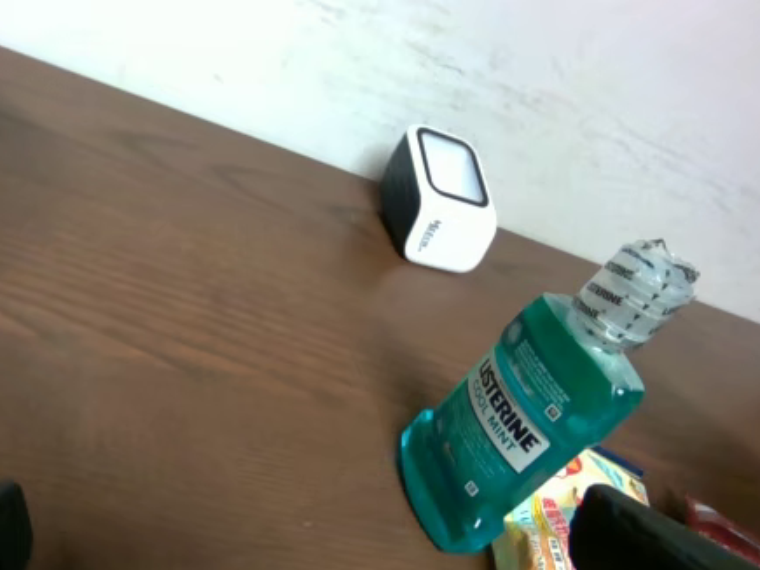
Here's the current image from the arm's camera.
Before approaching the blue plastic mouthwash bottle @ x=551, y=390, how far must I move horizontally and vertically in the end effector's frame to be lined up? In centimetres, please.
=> Right: 10.9 centimetres, down: 6.3 centimetres.
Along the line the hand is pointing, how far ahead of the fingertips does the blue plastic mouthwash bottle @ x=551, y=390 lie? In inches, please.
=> 5.2 inches.
